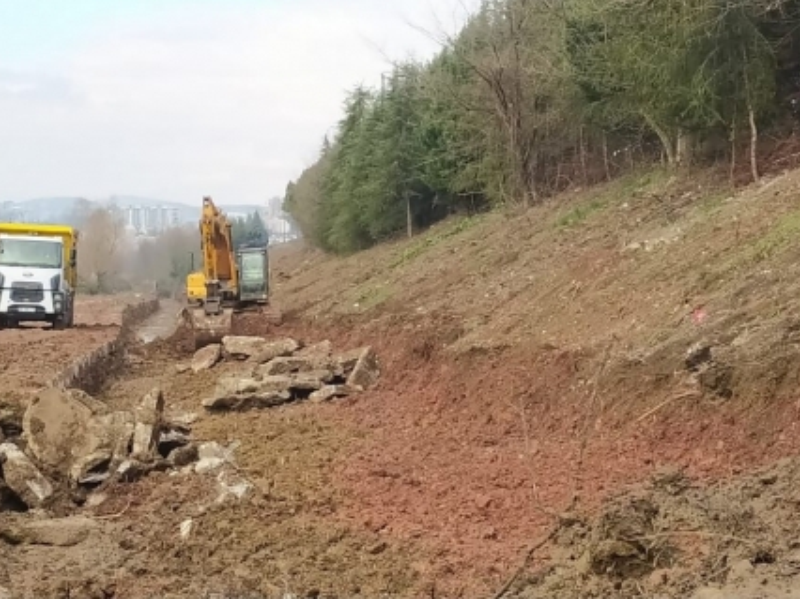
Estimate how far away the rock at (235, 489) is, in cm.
964.8
